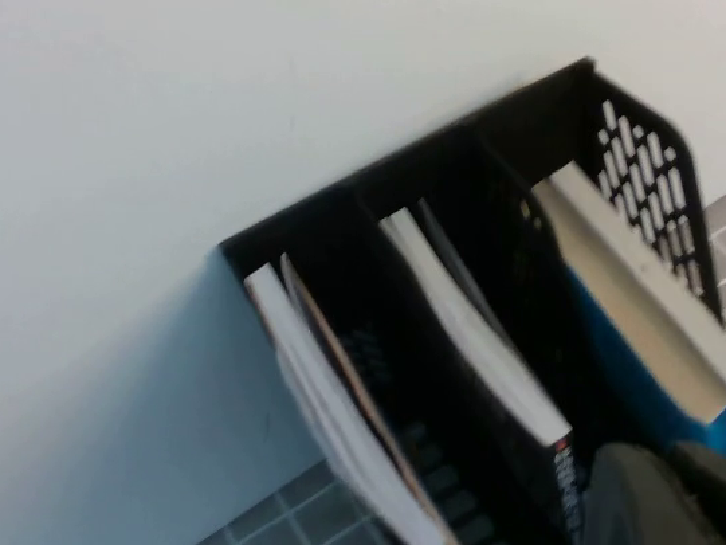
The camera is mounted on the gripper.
From where the picture was taken, the spot at pixel [40, 482] is about 0.549 m away.
The range from the camera to the spot at pixel [643, 53] is 0.592 m.
The range from the camera to the spot at pixel [408, 93] is 0.507 m.
